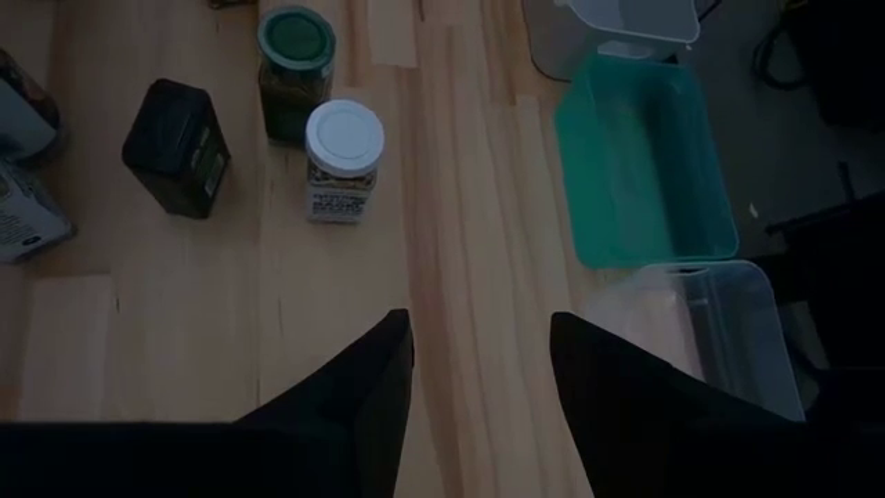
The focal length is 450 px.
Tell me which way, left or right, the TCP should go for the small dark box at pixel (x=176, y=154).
left
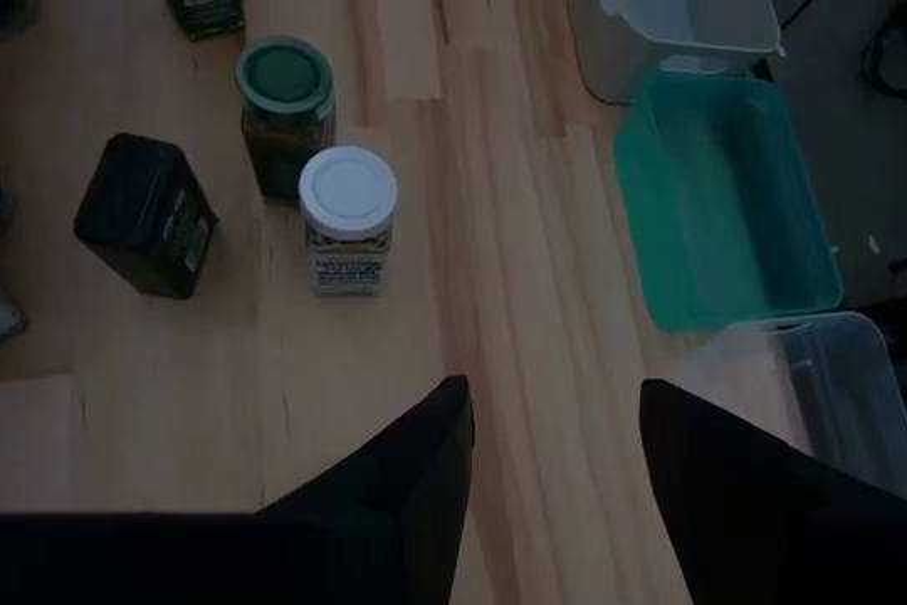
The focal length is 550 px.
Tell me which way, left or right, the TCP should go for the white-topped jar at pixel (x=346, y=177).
left
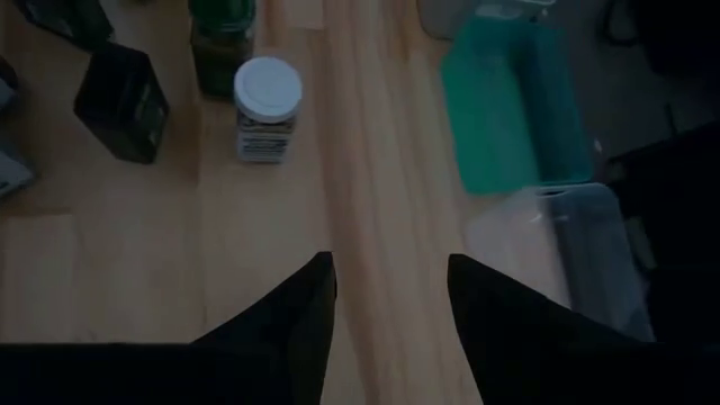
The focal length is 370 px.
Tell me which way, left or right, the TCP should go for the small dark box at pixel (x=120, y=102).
left
